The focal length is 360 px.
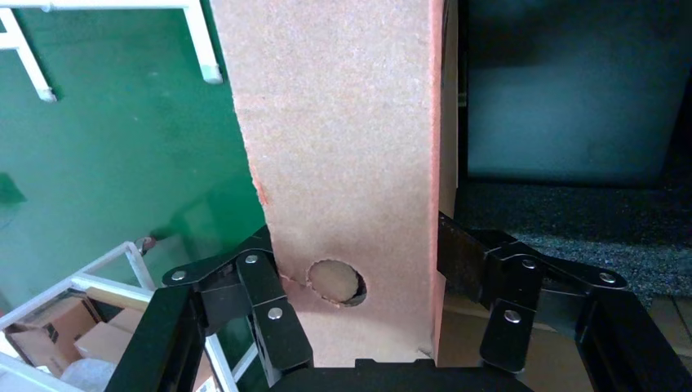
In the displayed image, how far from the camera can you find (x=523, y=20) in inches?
12.01

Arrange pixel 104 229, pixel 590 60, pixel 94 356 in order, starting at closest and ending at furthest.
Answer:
pixel 590 60 < pixel 94 356 < pixel 104 229

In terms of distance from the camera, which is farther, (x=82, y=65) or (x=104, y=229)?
(x=104, y=229)

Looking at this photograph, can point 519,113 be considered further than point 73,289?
No

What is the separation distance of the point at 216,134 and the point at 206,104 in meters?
0.100

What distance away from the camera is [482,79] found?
13.16 inches

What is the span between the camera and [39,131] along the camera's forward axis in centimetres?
147.2

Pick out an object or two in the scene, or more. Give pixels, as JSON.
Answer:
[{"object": "small box", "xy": [343, 147]}]

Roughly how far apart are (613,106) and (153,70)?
3.951ft

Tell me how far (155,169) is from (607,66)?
4.697 ft

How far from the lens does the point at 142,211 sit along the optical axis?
1.537 m

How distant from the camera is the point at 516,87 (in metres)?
0.328

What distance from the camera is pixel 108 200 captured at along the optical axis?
156.9cm

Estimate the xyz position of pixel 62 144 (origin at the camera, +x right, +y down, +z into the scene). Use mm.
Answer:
(-1189, -235, 1469)

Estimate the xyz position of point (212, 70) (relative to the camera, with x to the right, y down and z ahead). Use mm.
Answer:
(-385, -371, 1012)

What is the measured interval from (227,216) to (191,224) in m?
0.212

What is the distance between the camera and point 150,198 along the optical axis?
1.466 m

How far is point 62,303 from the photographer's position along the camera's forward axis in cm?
123.6
